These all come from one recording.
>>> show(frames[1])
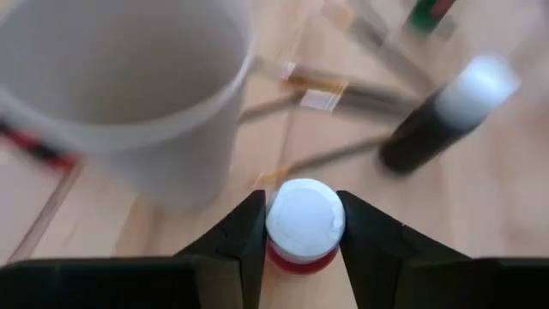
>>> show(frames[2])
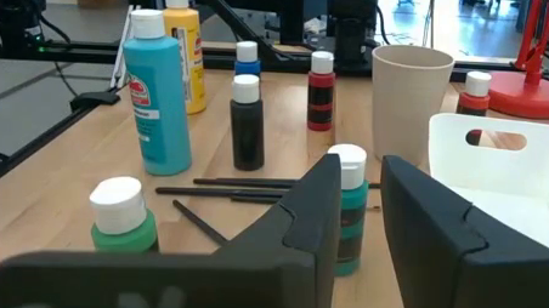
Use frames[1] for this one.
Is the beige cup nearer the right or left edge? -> Left
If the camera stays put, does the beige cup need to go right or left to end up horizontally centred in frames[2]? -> Left
